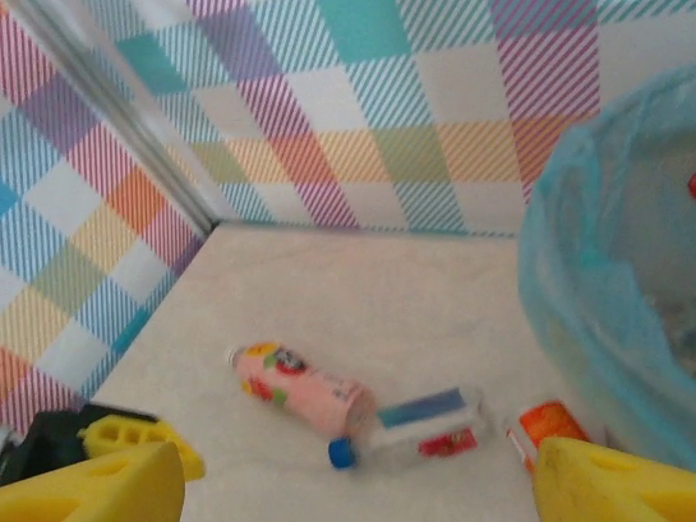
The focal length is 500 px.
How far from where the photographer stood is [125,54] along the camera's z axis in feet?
2.347

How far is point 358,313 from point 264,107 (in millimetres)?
303

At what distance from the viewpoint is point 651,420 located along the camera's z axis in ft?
0.639

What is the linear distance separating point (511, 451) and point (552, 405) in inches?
3.03

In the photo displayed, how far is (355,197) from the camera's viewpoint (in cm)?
74.6

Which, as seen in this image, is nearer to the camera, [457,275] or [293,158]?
[457,275]

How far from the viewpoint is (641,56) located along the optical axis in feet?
1.424

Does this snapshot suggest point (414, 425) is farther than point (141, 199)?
No

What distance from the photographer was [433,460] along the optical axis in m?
0.492

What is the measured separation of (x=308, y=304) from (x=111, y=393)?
0.328 metres

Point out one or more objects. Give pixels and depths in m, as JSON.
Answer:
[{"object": "pink bottle", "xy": [298, 383], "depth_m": 0.545}, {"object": "blue-labelled bottle", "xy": [419, 430], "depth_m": 0.466}]

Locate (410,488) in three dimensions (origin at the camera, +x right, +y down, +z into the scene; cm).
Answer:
(6.1, 22.2, 48.2)

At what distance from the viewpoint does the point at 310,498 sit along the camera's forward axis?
514 millimetres

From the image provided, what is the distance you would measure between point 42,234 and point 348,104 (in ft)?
1.608

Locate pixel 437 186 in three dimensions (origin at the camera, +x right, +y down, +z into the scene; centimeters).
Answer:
(11.7, -9.6, 65.8)

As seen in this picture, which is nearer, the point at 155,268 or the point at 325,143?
the point at 325,143

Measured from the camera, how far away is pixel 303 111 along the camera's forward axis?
2.152 ft

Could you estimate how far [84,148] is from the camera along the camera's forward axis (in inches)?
30.68
